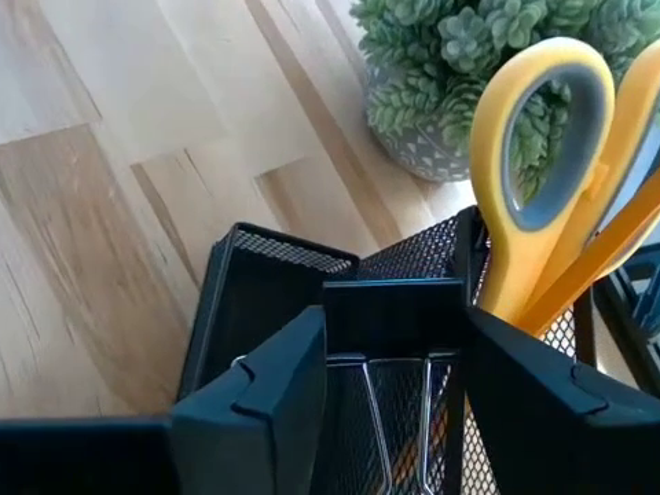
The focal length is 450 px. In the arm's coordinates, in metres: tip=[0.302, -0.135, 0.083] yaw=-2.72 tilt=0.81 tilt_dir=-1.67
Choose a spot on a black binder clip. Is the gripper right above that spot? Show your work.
Black binder clip: pixel (392, 319)
Going straight down, the gripper lands at: (399, 323)
Error right in the image ~ -0.006 m
Error up in the image ~ -0.001 m
Image right, in the arm's axes = (cos(yaw), sin(yaw)) = (cos(-2.72), sin(-2.72)) = (-0.912, -0.409)
Image up, in the arm's axes = (-sin(yaw), cos(yaw)) = (0.409, -0.912)
Move = error right * image right + error up * image up = -0.006 * (-0.912, -0.409) + (-0.001) * (0.409, -0.912) = (0.005, 0.003) m
New position = tip + move = (0.302, -0.135) + (0.005, 0.003) = (0.307, -0.132) m
Distance to move = sqrt(0.005**2 + 0.003**2) = 0.006 m
Lined up (within 0.02 m)? 0.006 < 0.02, so yes
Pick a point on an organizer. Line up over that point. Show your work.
Organizer: pixel (268, 281)
Going straight down, the gripper lands at: (399, 323)
Error right in the image ~ -0.007 m
Error up in the image ~ 0.029 m
Image right, in the arm's axes = (cos(yaw), sin(yaw)) = (cos(-2.72), sin(-2.72)) = (-0.912, -0.409)
Image up, in the arm's axes = (-sin(yaw), cos(yaw)) = (0.409, -0.912)
Move = error right * image right + error up * image up = -0.007 * (-0.912, -0.409) + 0.029 * (0.409, -0.912) = (0.018, -0.024) m
New position = tip + move = (0.302, -0.135) + (0.018, -0.024) = (0.320, -0.159) m
Distance to move = sqrt(0.018**2 + (-0.024)**2) = 0.030 m
Lined up already (within 0.02 m)? 0.030 >= 0.02, so no
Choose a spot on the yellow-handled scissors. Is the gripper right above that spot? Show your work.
Yellow-handled scissors: pixel (568, 151)
Going straight down, the gripper lands at: (399, 323)
Error right in the image ~ 0.037 m
Error up in the image ~ 0.044 m
Image right, in the arm's axes = (cos(yaw), sin(yaw)) = (cos(-2.72), sin(-2.72)) = (-0.912, -0.409)
Image up, in the arm's axes = (-sin(yaw), cos(yaw)) = (0.409, -0.912)
Move = error right * image right + error up * image up = 0.037 * (-0.912, -0.409) + 0.044 * (0.409, -0.912) = (-0.016, -0.055) m
New position = tip + move = (0.302, -0.135) + (-0.016, -0.055) = (0.286, -0.190) m
Distance to move = sqrt((-0.016)**2 + (-0.055)**2) = 0.057 m
Lined up (within 0.02 m)? 0.057 >= 0.02, so no
